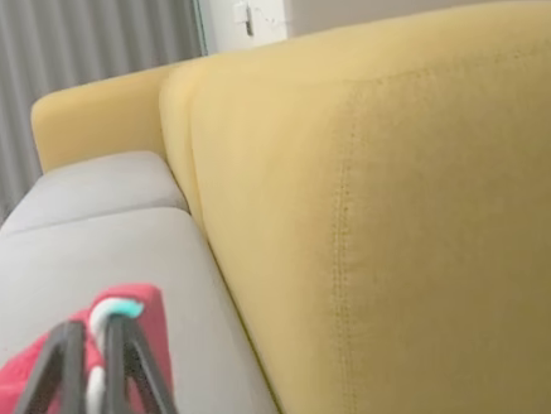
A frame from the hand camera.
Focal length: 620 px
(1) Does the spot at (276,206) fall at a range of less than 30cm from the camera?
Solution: No
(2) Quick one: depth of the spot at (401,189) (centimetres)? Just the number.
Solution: 48.6
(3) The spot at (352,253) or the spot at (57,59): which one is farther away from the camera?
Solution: spot at (57,59)
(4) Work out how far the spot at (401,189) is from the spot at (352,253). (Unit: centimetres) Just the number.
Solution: 5.6
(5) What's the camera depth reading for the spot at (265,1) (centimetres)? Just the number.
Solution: 199.0
